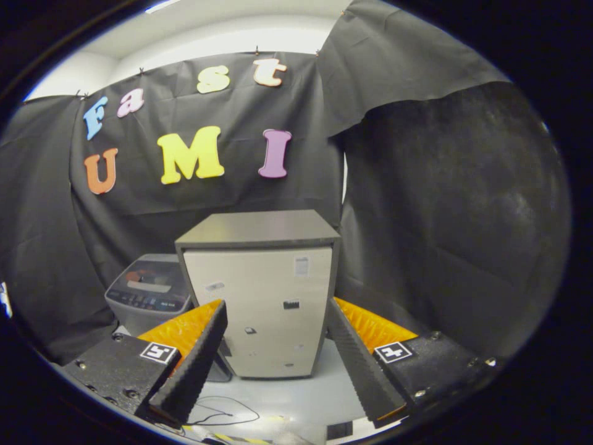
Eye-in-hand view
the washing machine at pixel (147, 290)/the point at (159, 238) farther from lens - The point at (159, 238)
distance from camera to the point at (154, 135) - 79.1 cm
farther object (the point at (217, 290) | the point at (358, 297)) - The point at (358, 297)
